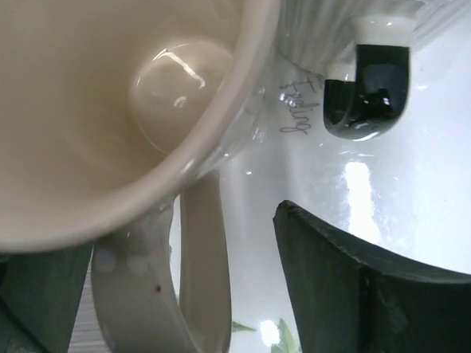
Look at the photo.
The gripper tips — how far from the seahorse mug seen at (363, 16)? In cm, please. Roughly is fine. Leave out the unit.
10

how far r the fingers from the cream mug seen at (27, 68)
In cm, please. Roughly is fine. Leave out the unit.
8

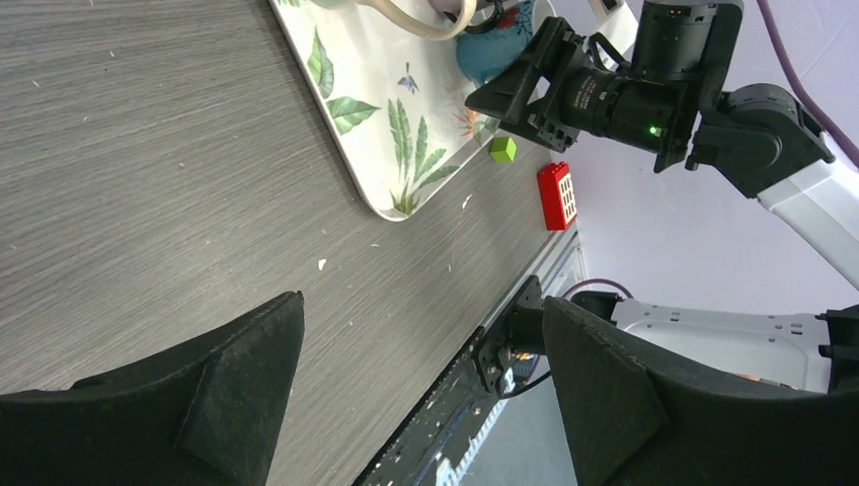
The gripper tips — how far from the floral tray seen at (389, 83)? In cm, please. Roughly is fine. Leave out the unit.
33

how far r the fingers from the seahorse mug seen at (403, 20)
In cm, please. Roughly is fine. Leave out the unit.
28

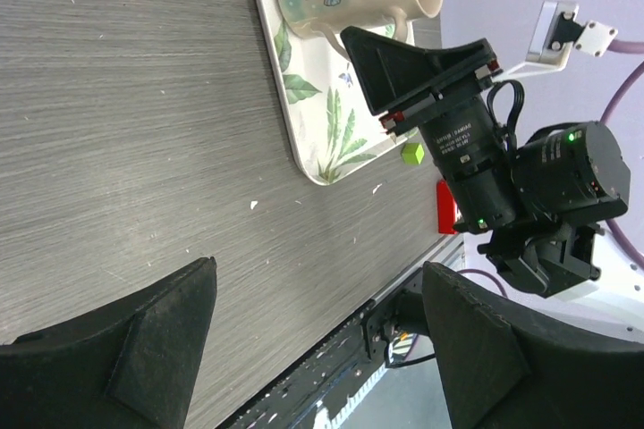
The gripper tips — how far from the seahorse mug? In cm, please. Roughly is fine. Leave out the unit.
32

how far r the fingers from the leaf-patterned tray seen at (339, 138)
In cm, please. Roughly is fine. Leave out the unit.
35

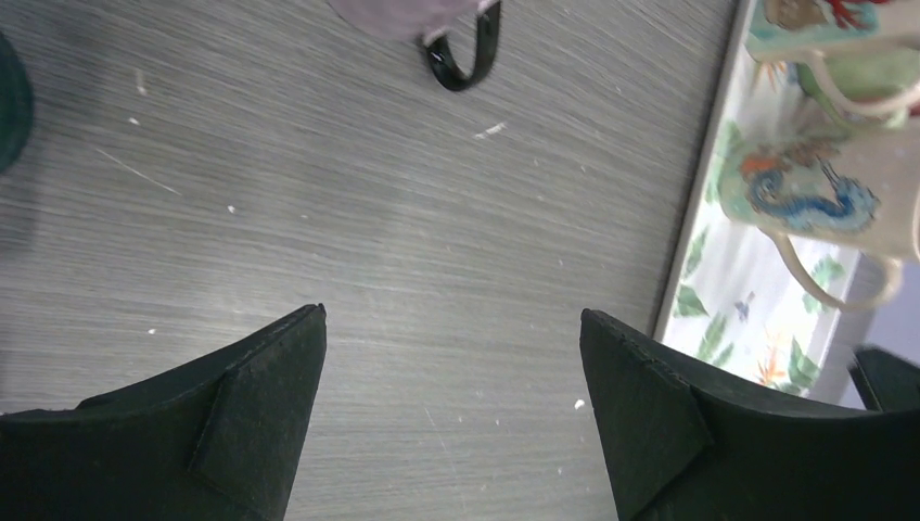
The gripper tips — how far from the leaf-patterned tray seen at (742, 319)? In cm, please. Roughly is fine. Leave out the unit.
44

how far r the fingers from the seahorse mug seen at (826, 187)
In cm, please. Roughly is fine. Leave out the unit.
32

